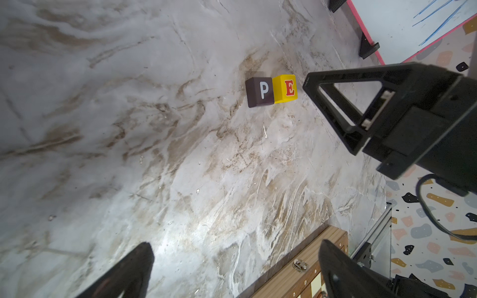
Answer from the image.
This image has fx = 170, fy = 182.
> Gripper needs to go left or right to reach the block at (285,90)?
right
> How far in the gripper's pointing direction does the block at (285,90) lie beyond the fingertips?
155 mm
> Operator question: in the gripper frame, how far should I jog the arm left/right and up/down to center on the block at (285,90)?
62 mm to the right and 61 mm up
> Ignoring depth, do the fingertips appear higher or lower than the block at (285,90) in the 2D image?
lower
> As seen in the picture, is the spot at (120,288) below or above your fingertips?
below
